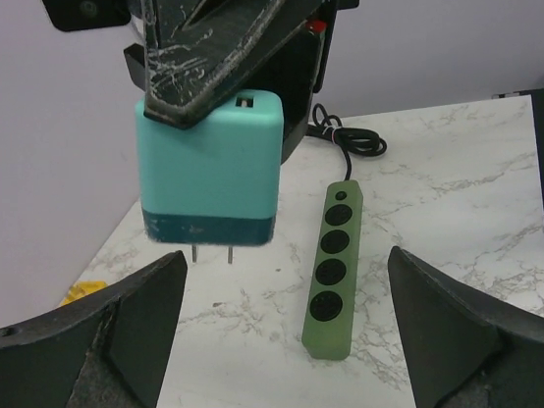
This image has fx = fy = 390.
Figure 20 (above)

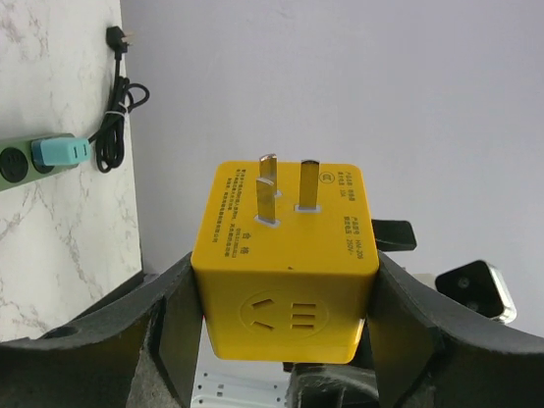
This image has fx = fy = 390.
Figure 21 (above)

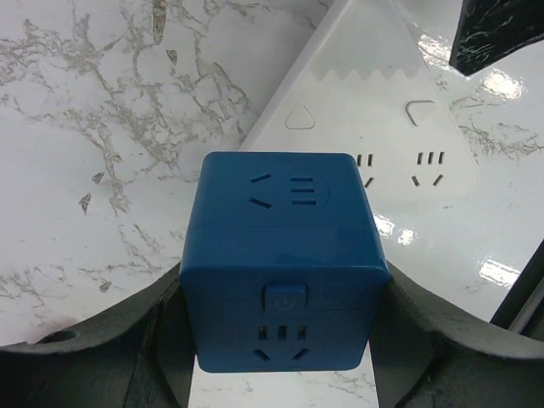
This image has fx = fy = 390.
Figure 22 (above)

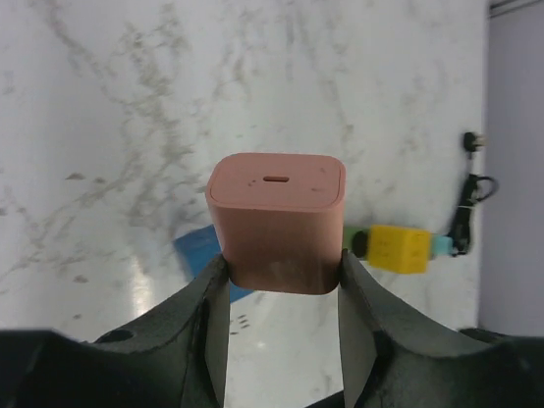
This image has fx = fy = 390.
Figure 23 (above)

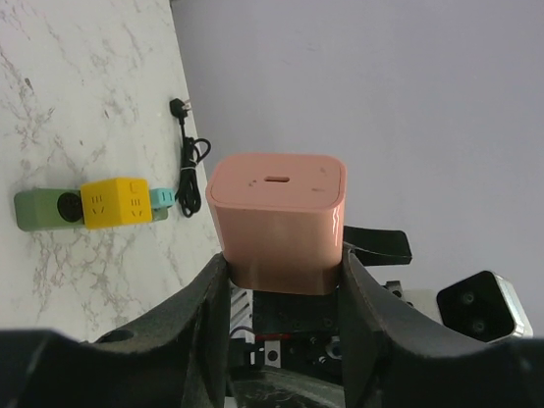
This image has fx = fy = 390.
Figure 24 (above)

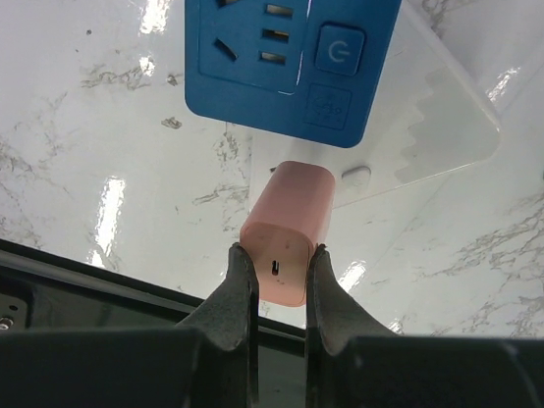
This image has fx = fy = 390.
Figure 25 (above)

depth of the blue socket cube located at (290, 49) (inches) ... 4.3
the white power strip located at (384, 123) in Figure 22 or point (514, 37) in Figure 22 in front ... point (514, 37) in Figure 22
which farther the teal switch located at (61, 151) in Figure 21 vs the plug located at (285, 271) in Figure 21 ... teal switch
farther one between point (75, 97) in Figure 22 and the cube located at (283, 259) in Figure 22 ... point (75, 97) in Figure 22
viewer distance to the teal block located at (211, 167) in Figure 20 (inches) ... 4.2
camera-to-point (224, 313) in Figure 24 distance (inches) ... 4.1
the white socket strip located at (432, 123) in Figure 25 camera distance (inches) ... 6.7
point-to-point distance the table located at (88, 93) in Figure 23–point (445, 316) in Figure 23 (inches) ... 27.5
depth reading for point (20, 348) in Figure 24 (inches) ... 1.4
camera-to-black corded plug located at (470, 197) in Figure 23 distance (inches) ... 28.1
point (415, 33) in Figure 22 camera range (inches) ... 9.1
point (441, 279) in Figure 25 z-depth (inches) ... 11.5
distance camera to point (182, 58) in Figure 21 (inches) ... 29.4
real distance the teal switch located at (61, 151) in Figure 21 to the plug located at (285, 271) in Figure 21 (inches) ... 15.7
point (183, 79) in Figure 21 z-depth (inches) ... 29.6
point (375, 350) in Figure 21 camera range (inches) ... 5.0
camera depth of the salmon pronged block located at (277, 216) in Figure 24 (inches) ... 4.4
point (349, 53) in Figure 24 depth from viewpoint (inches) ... 32.2
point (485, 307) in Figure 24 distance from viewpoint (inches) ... 8.6
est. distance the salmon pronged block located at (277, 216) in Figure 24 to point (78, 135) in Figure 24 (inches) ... 20.7
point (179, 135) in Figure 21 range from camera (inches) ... 30.4
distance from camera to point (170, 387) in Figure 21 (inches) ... 4.0
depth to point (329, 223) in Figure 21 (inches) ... 5.1
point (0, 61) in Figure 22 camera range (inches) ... 9.3
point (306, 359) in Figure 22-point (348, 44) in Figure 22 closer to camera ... point (306, 359) in Figure 22
